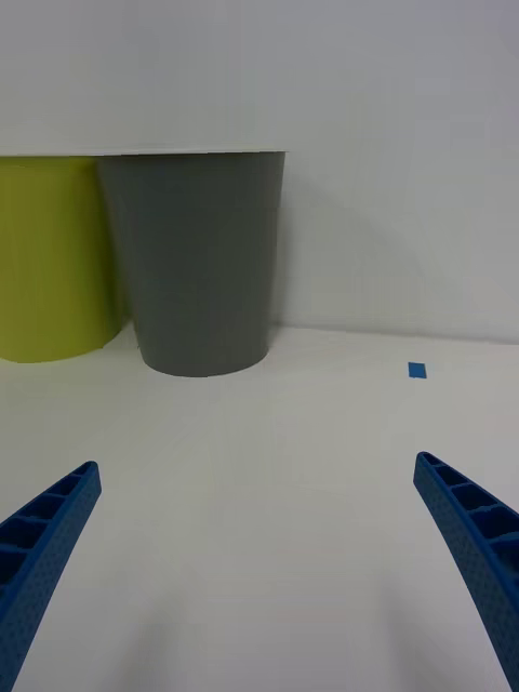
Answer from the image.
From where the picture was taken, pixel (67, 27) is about 49.5 cm away.
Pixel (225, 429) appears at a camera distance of 38.1 cm.
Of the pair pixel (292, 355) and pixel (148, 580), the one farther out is pixel (292, 355).
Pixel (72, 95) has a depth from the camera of 52.4 cm.
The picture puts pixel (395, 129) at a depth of 47.2 cm.
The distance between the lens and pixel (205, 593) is 23.8 cm.
